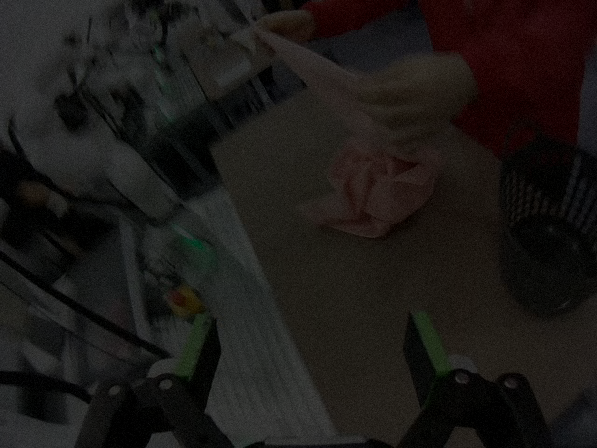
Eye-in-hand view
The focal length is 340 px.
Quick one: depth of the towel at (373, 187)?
around 68.5 cm
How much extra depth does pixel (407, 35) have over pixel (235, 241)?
around 181.5 cm
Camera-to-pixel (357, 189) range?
around 69.1 cm
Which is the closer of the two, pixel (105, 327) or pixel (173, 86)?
pixel (105, 327)
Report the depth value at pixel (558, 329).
around 44.7 cm
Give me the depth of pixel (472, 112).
around 70.2 cm
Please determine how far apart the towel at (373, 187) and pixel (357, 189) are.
around 3.4 cm
